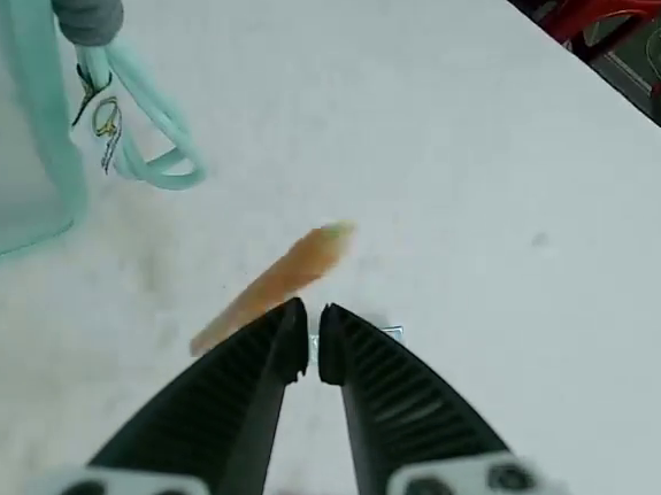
farther from camera (the spot at pixel column 10, row 325 vs the spot at pixel column 393, row 214) - The spot at pixel column 393, row 214
farther from camera (the spot at pixel column 155, row 486 vs the spot at pixel column 525, row 26) - The spot at pixel column 525, row 26
farther from camera (the spot at pixel column 629, row 165 vs the spot at pixel column 377, row 418) - The spot at pixel column 629, row 165
the spot at pixel column 567, row 374 camera depth - 13.9 in
range the spot at pixel column 377, row 418 to the spot at pixel column 393, row 214 - 9.7 in
